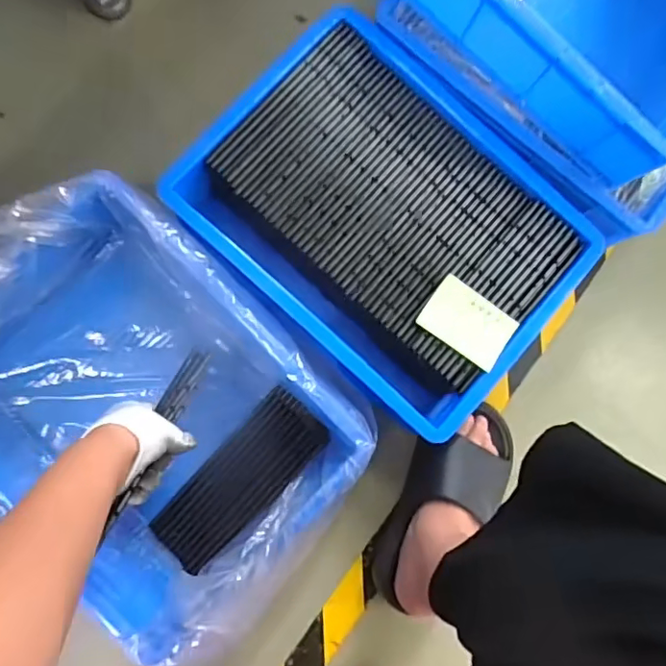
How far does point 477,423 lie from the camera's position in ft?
2.106

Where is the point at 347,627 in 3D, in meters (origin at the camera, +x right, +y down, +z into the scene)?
(0.017, 0.344, 0.660)

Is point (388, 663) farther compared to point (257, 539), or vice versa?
point (388, 663)

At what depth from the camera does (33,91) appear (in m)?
0.695

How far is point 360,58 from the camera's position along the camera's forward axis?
2.096ft

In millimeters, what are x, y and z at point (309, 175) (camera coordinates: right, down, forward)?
(-25, -172, 620)

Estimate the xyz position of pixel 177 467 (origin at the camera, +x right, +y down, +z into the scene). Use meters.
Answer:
(-0.182, 0.157, 0.656)

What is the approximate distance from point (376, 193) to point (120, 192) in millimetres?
270

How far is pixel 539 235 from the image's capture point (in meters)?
0.636

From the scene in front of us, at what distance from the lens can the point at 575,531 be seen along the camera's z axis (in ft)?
1.269

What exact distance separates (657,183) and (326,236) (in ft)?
1.326

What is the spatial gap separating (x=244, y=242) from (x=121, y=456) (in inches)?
13.81

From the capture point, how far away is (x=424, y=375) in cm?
67.9

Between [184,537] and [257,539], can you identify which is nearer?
[257,539]

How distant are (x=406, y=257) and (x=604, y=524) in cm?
33.9

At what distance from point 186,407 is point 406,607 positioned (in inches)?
12.78

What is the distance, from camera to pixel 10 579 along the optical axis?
11.34 inches

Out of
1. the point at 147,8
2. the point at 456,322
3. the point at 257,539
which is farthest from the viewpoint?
the point at 147,8

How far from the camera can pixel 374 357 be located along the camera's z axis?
691 mm

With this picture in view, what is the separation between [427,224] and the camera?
63.1 cm

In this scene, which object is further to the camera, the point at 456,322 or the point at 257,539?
the point at 456,322

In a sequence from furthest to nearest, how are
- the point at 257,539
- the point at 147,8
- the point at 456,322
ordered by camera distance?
1. the point at 147,8
2. the point at 456,322
3. the point at 257,539

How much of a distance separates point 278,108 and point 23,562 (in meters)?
0.501
